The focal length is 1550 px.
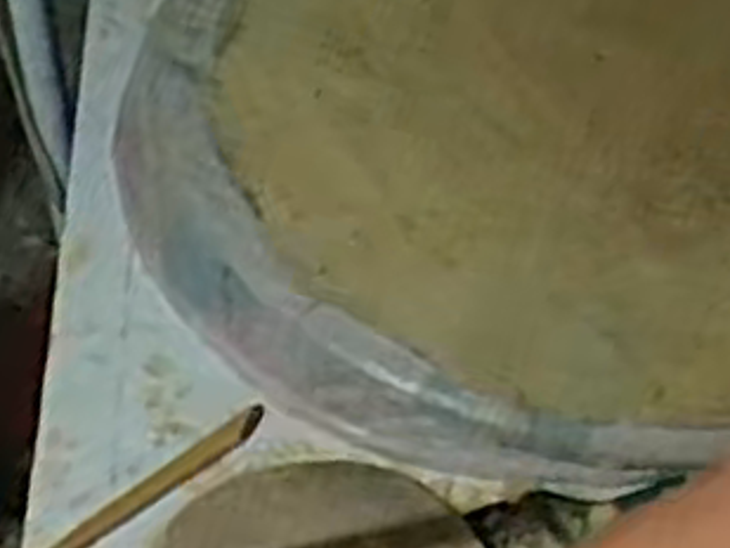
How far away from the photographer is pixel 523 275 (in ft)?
3.214

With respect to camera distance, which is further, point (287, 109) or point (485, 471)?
point (287, 109)

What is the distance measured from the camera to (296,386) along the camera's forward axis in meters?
0.967

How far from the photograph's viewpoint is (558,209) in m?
1.030

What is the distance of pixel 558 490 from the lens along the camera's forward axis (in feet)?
3.028

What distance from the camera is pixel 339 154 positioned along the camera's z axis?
3.494 ft

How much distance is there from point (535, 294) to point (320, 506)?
0.618 feet

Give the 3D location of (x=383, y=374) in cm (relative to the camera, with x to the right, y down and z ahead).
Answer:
(1.2, 6.1, 94.6)

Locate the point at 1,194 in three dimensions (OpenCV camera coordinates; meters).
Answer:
(-0.449, -0.098, 1.920)

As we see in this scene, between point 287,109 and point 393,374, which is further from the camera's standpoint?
point 287,109

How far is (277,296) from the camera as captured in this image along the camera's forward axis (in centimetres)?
98.2

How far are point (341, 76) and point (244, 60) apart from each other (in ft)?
0.230

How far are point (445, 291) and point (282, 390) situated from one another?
11.9 cm

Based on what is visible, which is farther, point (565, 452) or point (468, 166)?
point (468, 166)

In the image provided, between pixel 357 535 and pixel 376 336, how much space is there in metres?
0.126

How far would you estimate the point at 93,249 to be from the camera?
1022mm

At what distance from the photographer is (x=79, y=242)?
1023 millimetres

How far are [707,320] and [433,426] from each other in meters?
0.181

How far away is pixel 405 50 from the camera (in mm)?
1120

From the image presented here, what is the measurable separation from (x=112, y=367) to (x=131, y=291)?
0.175 feet

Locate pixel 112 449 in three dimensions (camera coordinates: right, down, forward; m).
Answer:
(-0.154, 0.107, 0.957)
